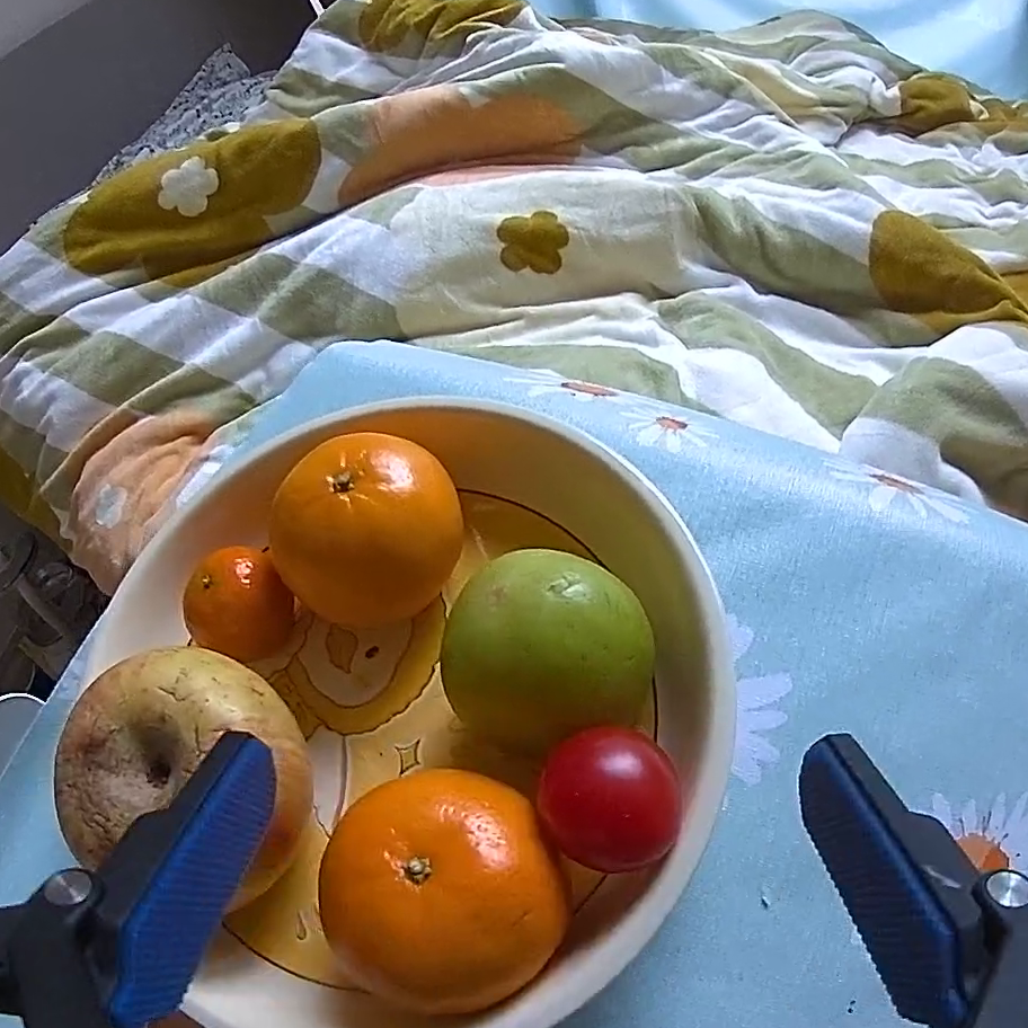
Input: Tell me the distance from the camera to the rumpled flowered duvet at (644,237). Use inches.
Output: 21.4 in
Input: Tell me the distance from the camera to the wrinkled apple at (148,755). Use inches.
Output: 5.6 in
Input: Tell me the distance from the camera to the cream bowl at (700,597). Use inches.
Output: 6.5 in
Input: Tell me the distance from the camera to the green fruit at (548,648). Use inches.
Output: 6.0 in
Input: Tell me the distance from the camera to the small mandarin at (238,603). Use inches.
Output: 7.7 in
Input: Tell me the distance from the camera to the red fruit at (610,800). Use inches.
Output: 5.3 in
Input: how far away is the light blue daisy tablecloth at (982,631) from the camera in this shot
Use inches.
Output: 7.0 in
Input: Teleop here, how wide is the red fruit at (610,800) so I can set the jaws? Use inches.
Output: 1.2 in
